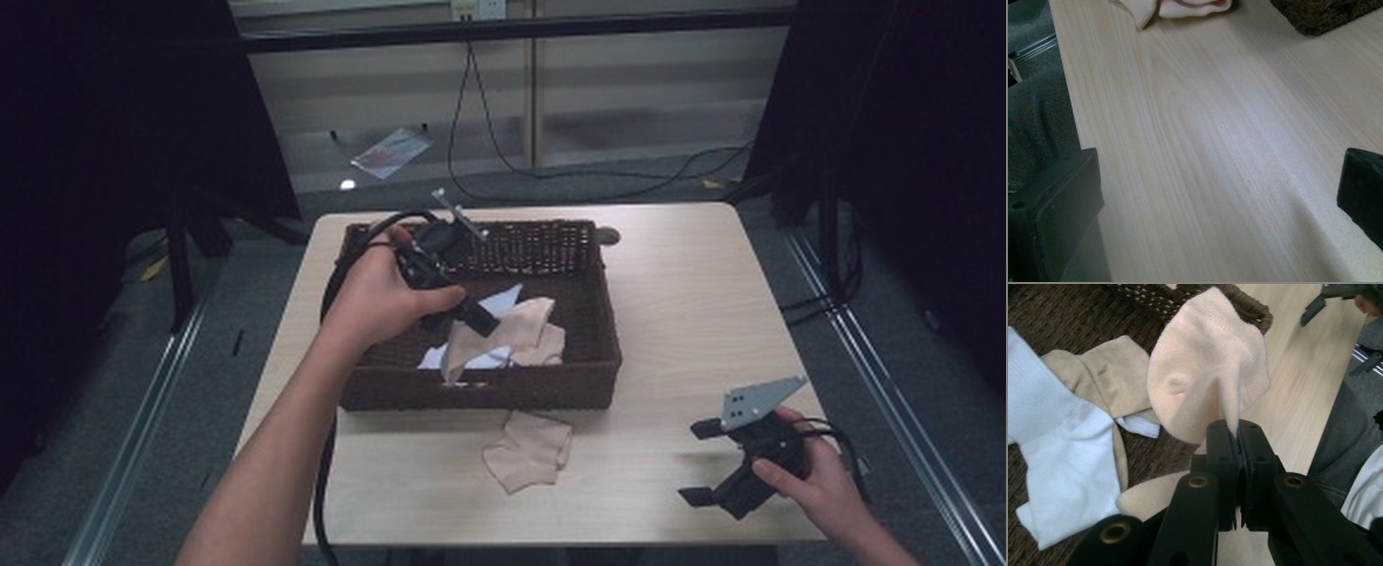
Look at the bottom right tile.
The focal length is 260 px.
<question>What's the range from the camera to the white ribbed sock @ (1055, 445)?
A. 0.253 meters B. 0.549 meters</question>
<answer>A</answer>
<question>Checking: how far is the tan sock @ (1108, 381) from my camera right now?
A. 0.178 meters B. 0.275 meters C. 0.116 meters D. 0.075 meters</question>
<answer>B</answer>
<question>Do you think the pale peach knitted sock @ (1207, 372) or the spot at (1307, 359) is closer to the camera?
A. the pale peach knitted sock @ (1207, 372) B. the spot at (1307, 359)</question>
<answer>A</answer>
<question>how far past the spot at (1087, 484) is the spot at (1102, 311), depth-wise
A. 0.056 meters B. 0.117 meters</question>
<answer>A</answer>
